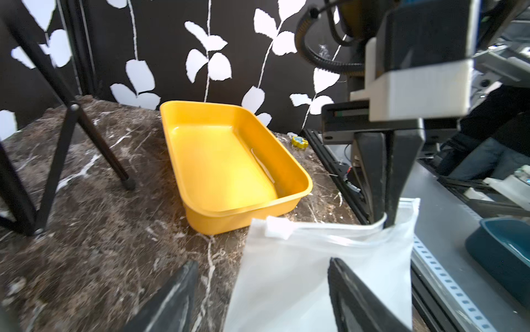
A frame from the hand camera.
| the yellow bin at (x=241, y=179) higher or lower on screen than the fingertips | Higher |
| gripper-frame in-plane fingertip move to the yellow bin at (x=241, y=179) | Left by 4.2 cm; down by 14.0 cm |
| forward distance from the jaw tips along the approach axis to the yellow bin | 30.2 cm |
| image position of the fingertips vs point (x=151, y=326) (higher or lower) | Higher |
